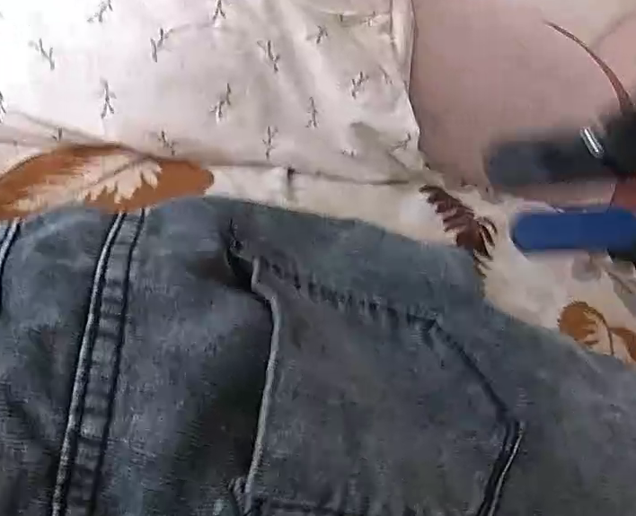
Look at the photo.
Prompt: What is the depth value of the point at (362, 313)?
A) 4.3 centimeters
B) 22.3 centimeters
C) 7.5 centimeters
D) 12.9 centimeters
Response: B

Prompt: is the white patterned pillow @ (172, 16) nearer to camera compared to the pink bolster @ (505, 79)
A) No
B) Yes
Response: B

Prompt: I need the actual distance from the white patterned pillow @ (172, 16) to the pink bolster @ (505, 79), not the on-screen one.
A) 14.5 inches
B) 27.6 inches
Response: A

